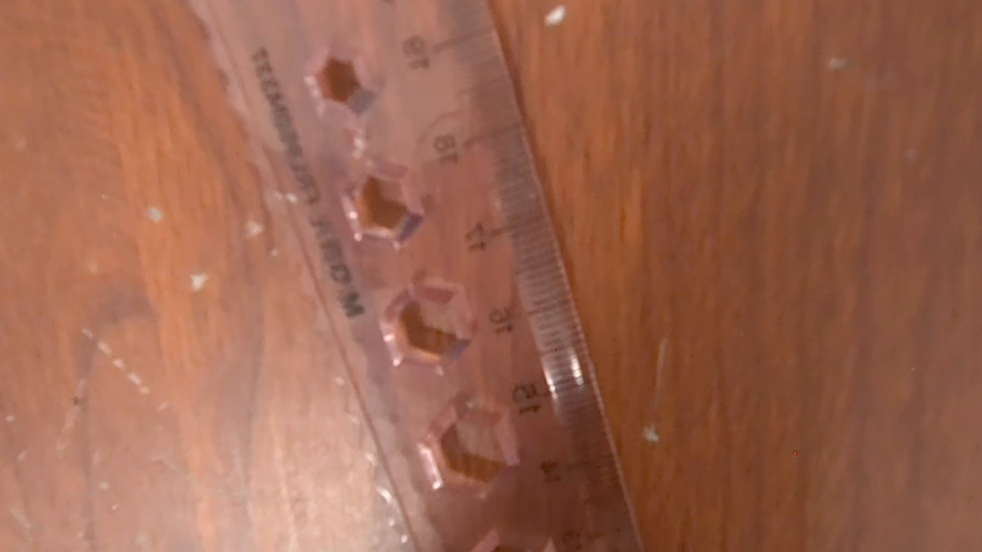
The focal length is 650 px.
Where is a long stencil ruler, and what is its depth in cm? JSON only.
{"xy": [352, 32], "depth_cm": 7.5}
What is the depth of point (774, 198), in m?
0.075
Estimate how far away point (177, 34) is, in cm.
7.7
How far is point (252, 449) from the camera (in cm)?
9.2
